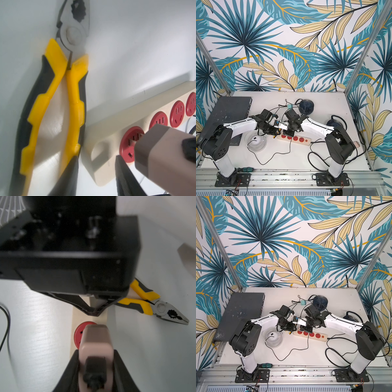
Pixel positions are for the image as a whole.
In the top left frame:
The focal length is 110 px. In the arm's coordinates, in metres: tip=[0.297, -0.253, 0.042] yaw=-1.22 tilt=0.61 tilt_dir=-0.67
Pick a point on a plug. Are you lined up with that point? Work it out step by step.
Plug: at (168, 152)
Going straight down, the gripper lands at: (96, 159)
Gap right in the image: about 0.034 m
Gap up in the image: about 0.017 m
Image right, in the arm's axes = (cos(yaw), sin(yaw)) = (cos(-1.22), sin(-1.22)) = (0.344, -0.939)
Image up, in the arm's axes = (-sin(yaw), cos(yaw)) = (0.939, 0.344)
Move = gap right * image right + gap up * image up = 0.034 * (0.344, -0.939) + 0.017 * (0.939, 0.344) = (0.028, -0.026) m
New position = tip + move = (0.297, -0.253) + (0.028, -0.026) = (0.325, -0.279) m
Length of the move = sqrt(0.028^2 + (-0.026)^2) = 0.038 m
Lined up (within 0.02 m)? 0.038 >= 0.02, so no
